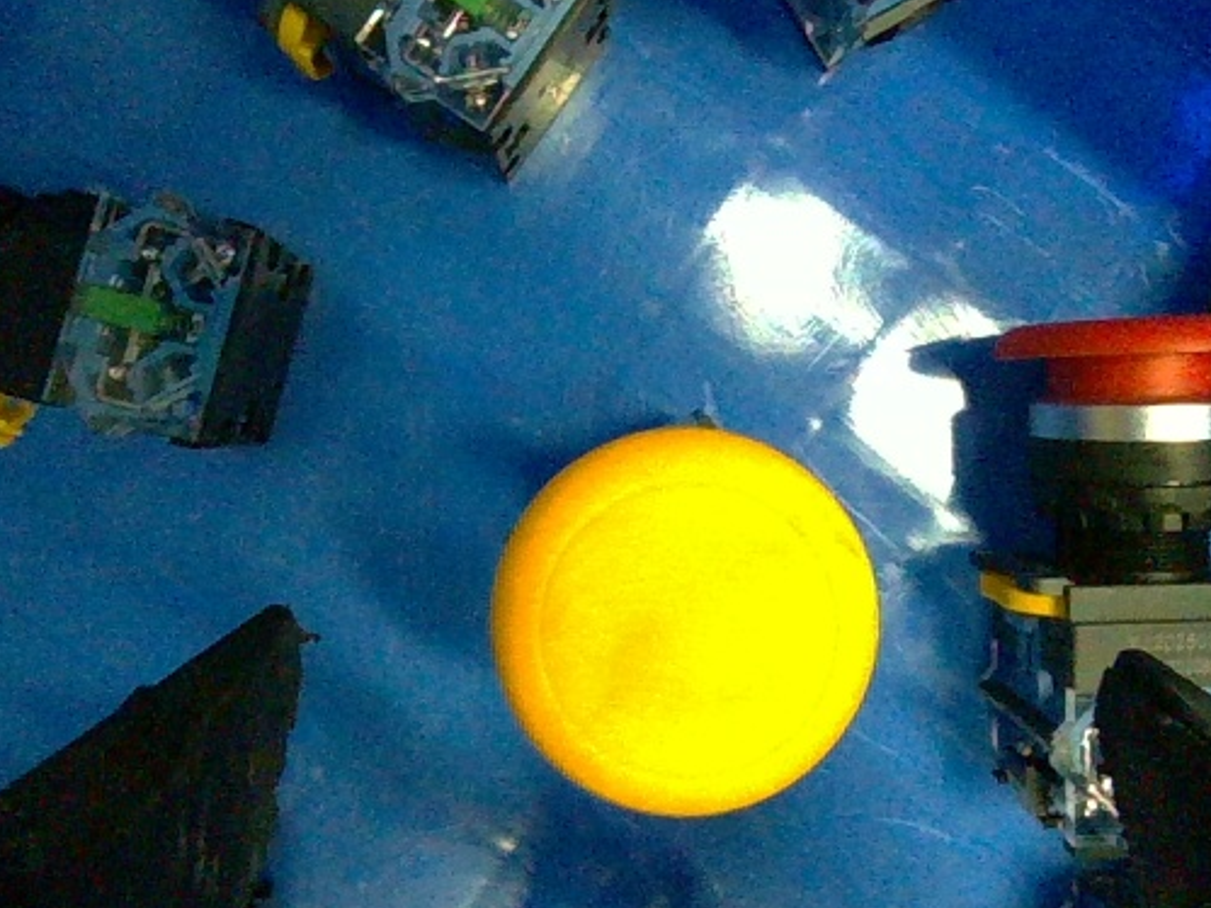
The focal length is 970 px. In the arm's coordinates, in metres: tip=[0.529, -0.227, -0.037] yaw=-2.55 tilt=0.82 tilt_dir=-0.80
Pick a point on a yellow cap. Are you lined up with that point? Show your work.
Yellow cap: at (683, 615)
Spot straight below the gripper: (692, 648)
Gap right in the picture ≈ 0.000 m
Gap up in the picture ≈ 0.002 m
Picture right, in the arm's axes = (cos(yaw), sin(yaw)) = (cos(-2.55), sin(-2.55)) = (-0.830, -0.558)
Picture up, in the arm's axes = (-sin(yaw), cos(yaw)) = (0.558, -0.830)
Move = gap right × picture right + gap up × picture up = 0.000 × (-0.830, -0.558) + 0.002 × (0.558, -0.830) = (0.001, -0.002) m
Goal = tip + move = (0.529, -0.227) + (0.001, -0.002) = (0.530, -0.229) m
Length of the move = √(0.001² + (-0.002)²) = 0.002 m
Lined up (within 0.02 m)? 0.002 < 0.02, so yes
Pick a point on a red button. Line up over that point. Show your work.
Red button: at (1136, 367)
Spot straight below the gripper: (692, 648)
Gap right in the picture ≈ 0.059 m
Gap up in the picture ≈ 0.041 m
Picture right, in the arm's axes = (cos(yaw), sin(yaw)) = (cos(-2.55), sin(-2.55)) = (-0.830, -0.558)
Picture up, in the arm's axes = (-sin(yaw), cos(yaw)) = (0.558, -0.830)
Move = gap right × picture right + gap up × picture up = 0.059 × (-0.830, -0.558) + 0.041 × (0.558, -0.830) = (-0.026, -0.067) m
Goal = tip + move = (0.529, -0.227) + (-0.026, -0.067) = (0.503, -0.294) m
Length of the move = √((-0.026)² + (-0.067)²) = 0.072 m
Lined up to begin with (within 0.02 m)? 0.072 ≥ 0.02, so no
